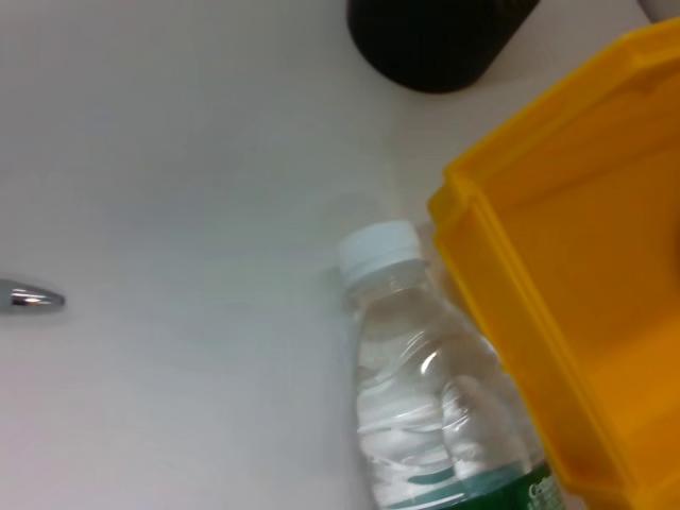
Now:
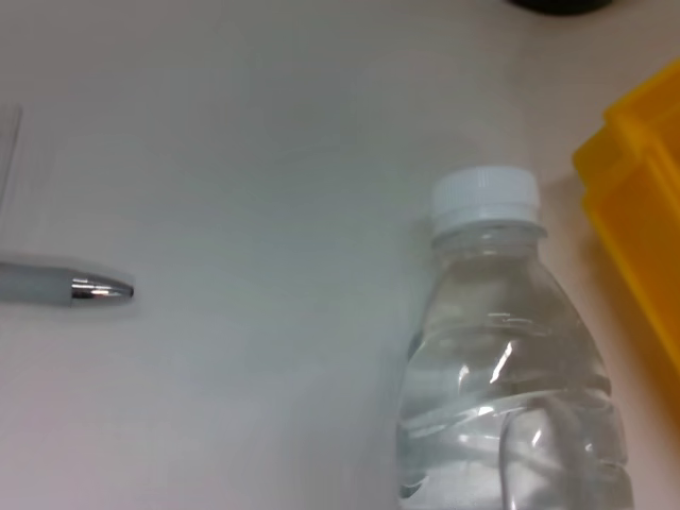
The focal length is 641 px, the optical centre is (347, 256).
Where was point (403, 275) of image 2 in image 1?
[295, 294]
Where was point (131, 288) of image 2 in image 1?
[62, 298]
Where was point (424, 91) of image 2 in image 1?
[318, 148]
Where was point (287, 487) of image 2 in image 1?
[190, 465]
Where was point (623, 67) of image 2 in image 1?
[477, 137]
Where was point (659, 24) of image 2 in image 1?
[507, 104]
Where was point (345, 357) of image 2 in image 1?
[245, 359]
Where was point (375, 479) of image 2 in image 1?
[265, 459]
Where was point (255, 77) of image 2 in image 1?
[178, 129]
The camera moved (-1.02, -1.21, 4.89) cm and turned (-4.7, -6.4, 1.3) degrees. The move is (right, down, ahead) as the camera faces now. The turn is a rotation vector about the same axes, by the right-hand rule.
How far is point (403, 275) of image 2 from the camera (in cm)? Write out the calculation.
Same point in image 1: (295, 294)
Lens distortion: small
Corrected for the turn = (295, 294) rotated by (4.7, 6.4, -1.3) degrees = (367, 242)
Parallax in x = 367 - 403 = -36 px
Pixels from centre = 367 - 347 = 20 px
Depth = (focal length × move right - pixels from centre × move ahead) / parallax = (641 × (-1.02) - 20 × 4.89) / (-36) = (-653.82 - 97.8) / (-36) = -751.62 / (-36) = 20.9 cm
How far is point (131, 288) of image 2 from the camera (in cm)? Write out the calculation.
Same point in image 1: (62, 298)
Lens distortion: small
Corrected for the turn = (62, 298) rotated by (4.7, 6.4, -1.3) degrees = (145, 250)
Parallax in y = 250 - 288 = -38 px
Pixels from centre = 250 - 256 = -6 px
Depth = (focal length × move down - pixels from centre × move ahead) / parallax = (641 × (-1.21) - (-6) × 4.89) / (-38) = (-775.61 - (-29.34)) / (-38) = -746.27 / (-38) = 19.6 cm
